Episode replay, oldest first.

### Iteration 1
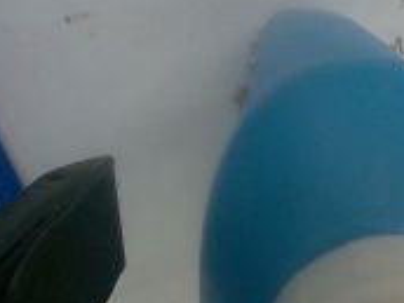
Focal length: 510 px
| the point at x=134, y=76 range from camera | 24 cm |

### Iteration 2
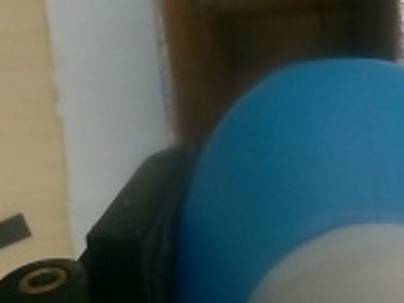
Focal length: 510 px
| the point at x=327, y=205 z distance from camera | 7 cm |

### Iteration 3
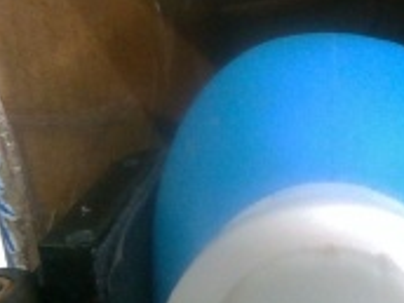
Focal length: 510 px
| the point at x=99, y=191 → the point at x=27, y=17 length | 3 cm |
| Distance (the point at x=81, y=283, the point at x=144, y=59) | 7 cm |
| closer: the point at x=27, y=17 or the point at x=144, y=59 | the point at x=27, y=17 |
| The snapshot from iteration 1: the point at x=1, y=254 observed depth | 7 cm |
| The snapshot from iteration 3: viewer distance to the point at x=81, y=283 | 7 cm |
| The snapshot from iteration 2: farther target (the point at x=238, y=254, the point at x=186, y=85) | the point at x=186, y=85 |
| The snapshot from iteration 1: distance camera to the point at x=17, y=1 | 23 cm |
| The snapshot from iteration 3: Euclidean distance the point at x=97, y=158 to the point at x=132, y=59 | 4 cm |
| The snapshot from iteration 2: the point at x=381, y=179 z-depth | 7 cm |
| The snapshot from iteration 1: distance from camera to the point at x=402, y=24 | 21 cm |
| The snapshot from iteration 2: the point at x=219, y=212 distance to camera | 8 cm |
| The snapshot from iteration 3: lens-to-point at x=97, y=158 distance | 9 cm |
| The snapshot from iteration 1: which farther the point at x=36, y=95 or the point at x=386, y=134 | the point at x=36, y=95 |
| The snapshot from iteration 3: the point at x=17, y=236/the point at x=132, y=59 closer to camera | the point at x=17, y=236 |
